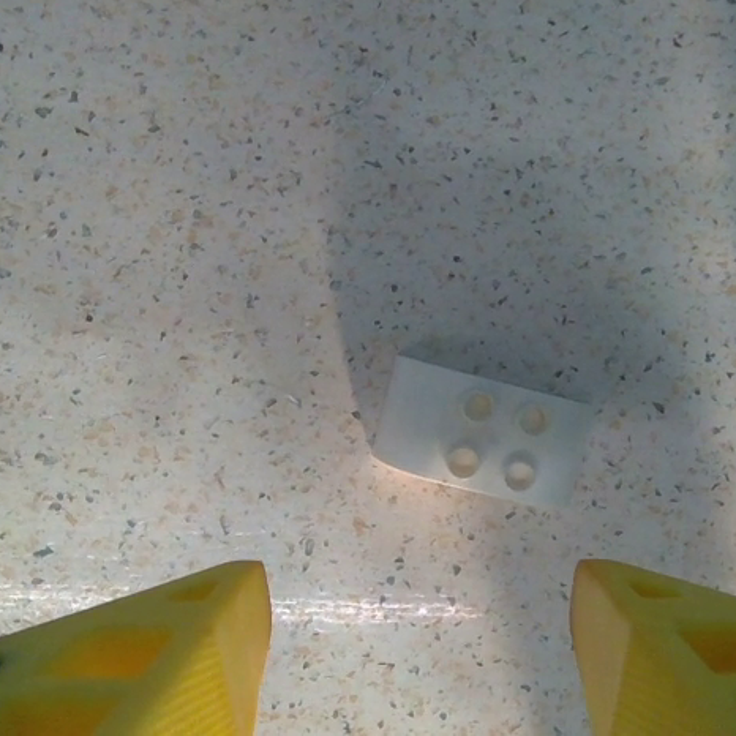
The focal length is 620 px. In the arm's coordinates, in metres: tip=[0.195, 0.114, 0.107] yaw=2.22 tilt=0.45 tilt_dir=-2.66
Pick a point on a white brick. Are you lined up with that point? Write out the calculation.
White brick: at (484, 427)
Spot straight below the gripper: (393, 470)
Error right in the image ~ 0.024 m
Error up in the image ~ 0.015 m
Image right, in the arm's axes = (cos(yaw), sin(yaw)) = (cos(2.22), sin(2.22)) = (-0.605, 0.797)
Image up, in the arm's axes = (-sin(yaw), cos(yaw)) = (-0.797, -0.605)
Move = error right * image right + error up * image up = 0.024 * (-0.605, 0.797) + 0.015 * (-0.797, -0.605) = (-0.026, 0.010) m
New position = tip + move = (0.195, 0.114) + (-0.026, 0.010) = (0.169, 0.124) m
Length of the move = sqrt((-0.026)**2 + 0.010**2) = 0.028 m
Lined up (within 0.02 m)? 0.028 >= 0.02, so no
